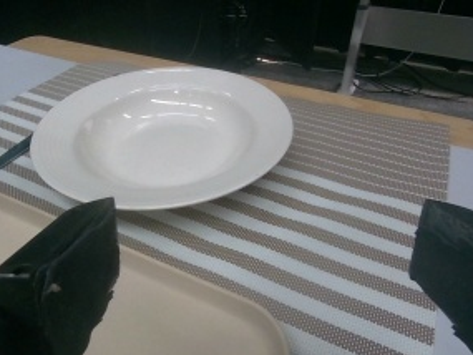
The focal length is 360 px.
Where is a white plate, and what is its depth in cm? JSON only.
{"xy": [163, 136], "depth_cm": 33.5}
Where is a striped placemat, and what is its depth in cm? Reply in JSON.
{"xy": [301, 243], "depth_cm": 25.0}
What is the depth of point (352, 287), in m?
0.224
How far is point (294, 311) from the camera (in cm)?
21.3
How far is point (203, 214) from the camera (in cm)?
27.1
